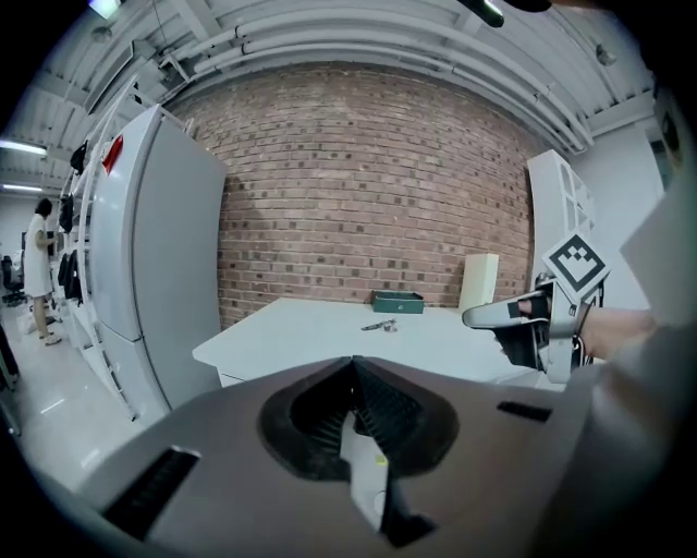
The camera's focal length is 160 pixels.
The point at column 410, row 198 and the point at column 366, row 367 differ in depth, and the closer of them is the point at column 366, row 367.
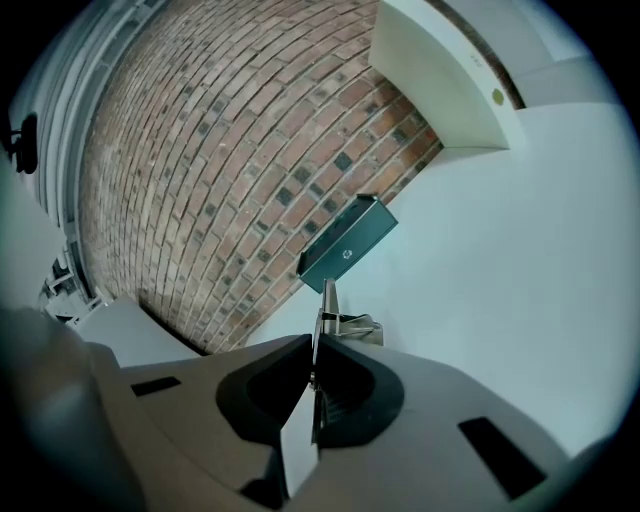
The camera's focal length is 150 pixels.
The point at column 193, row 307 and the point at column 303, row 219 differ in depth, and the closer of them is the point at column 303, row 219.
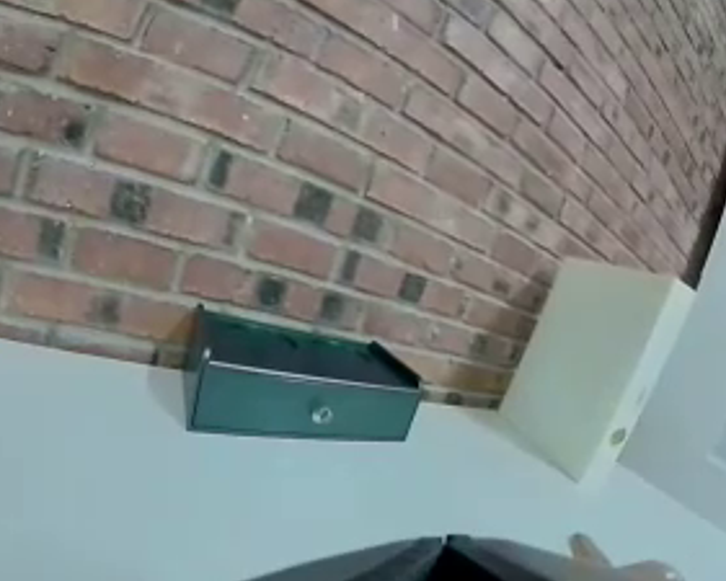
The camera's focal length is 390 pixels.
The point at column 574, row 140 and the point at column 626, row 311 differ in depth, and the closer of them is the point at column 626, row 311.
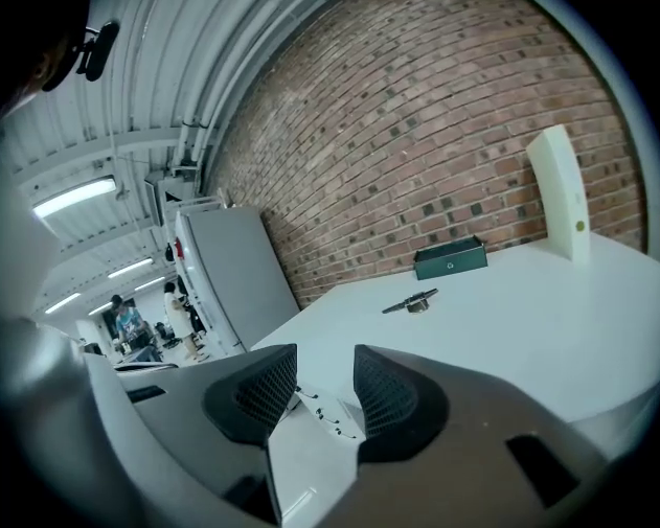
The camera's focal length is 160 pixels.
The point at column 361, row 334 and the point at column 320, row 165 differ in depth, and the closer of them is the point at column 361, row 334.
